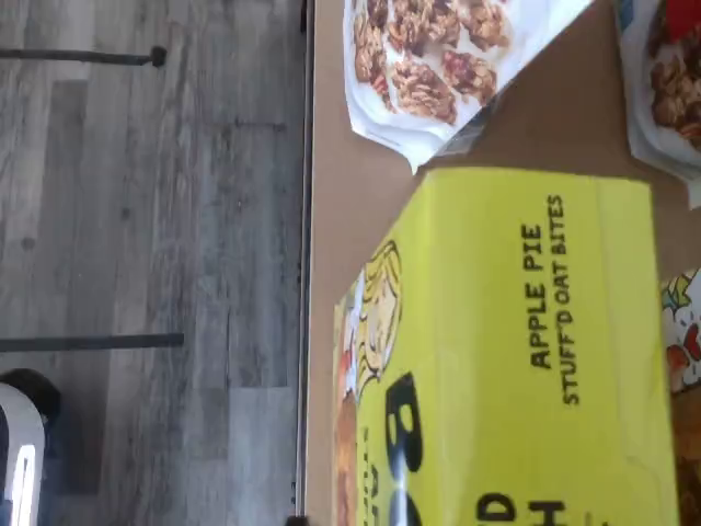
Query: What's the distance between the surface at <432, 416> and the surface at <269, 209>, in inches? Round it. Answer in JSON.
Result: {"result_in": 37}
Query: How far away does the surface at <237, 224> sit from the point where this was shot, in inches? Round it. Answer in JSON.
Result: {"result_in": 41}
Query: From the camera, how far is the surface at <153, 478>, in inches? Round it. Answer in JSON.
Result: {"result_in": 37}
